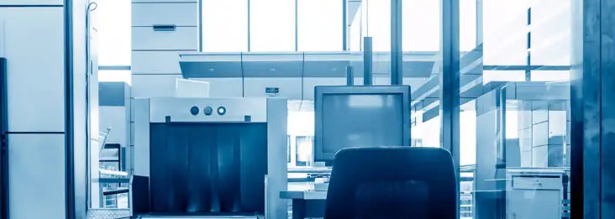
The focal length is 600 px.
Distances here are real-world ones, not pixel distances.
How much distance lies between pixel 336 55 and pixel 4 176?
3816 mm

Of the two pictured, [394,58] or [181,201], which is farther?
[394,58]

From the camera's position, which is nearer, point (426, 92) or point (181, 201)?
point (181, 201)

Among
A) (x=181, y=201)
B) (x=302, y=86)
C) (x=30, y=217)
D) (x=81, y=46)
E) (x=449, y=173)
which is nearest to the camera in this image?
(x=449, y=173)

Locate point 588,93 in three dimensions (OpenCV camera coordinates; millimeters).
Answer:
(718, -41, 1484)

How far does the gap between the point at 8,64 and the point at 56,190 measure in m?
1.13

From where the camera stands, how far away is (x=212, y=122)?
117 inches

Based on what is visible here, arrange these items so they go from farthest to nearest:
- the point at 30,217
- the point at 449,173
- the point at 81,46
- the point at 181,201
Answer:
the point at 30,217 > the point at 81,46 > the point at 181,201 > the point at 449,173

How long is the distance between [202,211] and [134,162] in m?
0.43

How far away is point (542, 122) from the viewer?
273 centimetres

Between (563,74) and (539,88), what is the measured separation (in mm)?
844

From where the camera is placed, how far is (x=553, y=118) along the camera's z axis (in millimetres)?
2121

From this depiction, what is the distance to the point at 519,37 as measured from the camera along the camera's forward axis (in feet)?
9.11

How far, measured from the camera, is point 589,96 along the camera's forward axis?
1.48m

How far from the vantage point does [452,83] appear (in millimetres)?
2922

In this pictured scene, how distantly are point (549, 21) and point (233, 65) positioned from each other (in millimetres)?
5539

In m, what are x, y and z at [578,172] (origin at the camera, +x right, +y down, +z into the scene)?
(0.70, 0.16, 1.50)

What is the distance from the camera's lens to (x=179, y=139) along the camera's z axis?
2998mm

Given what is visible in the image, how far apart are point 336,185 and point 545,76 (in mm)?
1014

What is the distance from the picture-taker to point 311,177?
452 cm

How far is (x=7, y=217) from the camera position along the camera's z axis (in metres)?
5.04

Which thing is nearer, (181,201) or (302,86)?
(181,201)

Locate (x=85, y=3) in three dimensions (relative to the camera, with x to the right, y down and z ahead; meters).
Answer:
(-1.28, -0.61, 3.59)
